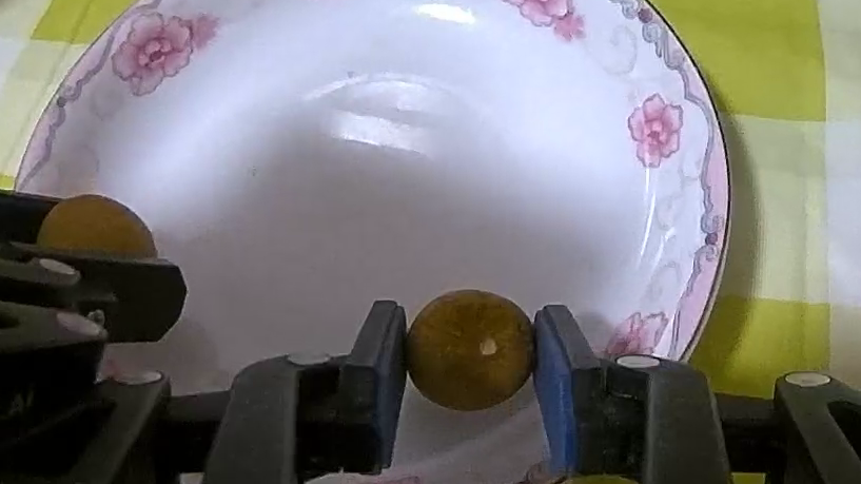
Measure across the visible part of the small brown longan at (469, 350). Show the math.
Actual size ≈ 2.1 cm
Endpoints: (469, 290), (469, 410)
Apparent size = 410 - 290 = 120 px
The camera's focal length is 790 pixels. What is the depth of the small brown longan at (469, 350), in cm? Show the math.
Distance = focal length · actual size / apparent size = 790 · 2.1 / 120 = 13.8 cm
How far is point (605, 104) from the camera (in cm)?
20.7
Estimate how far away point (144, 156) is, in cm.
21.5
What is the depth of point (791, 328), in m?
0.181
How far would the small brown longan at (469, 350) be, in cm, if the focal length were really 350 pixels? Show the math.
Distance = focal length · actual size / apparent size = 350 · 2.1 / 120 = 6.1 cm
